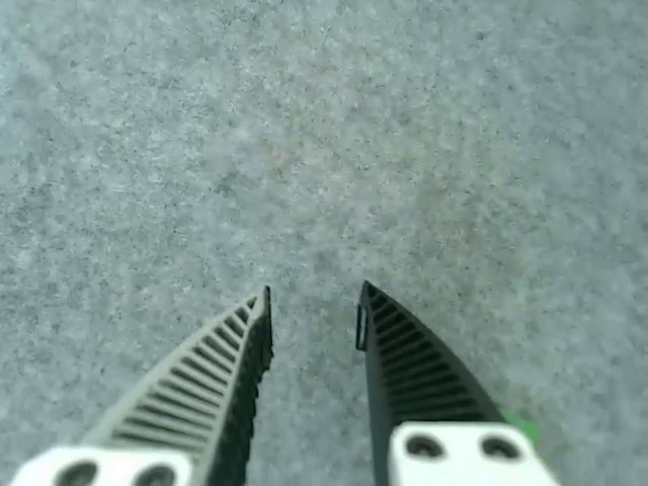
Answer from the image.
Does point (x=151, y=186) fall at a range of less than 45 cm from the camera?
Yes.

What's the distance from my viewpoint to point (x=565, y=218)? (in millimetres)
220 mm.

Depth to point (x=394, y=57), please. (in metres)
0.220 m.

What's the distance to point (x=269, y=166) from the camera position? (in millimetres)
200 mm.

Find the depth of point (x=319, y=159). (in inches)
8.1 in.

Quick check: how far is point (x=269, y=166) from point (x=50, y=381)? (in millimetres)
119 mm.

